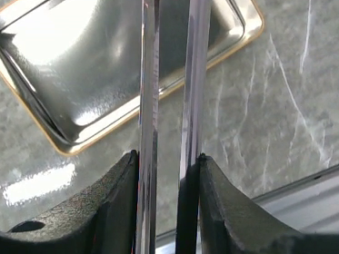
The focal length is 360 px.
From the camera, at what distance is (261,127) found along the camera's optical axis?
342 millimetres

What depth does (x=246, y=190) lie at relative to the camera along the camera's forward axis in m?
0.35

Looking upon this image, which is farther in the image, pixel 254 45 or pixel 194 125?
pixel 254 45

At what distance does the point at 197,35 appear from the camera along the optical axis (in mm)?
149

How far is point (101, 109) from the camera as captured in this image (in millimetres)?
317

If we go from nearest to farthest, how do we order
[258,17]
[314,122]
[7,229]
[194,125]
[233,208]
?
1. [233,208]
2. [194,125]
3. [258,17]
4. [7,229]
5. [314,122]

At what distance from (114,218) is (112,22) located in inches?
9.68

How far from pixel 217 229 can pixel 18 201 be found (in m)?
0.29

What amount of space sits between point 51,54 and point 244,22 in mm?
169

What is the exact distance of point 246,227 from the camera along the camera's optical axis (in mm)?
76

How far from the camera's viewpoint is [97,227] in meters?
0.08

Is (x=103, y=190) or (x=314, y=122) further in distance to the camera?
(x=314, y=122)

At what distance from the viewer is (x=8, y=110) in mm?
307

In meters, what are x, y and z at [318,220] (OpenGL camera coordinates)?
(0.156, -0.098, -0.367)

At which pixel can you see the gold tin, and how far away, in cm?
(67, 54), 30.5 cm

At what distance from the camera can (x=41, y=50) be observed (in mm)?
301

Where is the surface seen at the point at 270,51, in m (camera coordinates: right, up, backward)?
(0.096, 0.072, -0.331)

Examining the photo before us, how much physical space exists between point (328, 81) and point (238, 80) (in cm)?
9.4
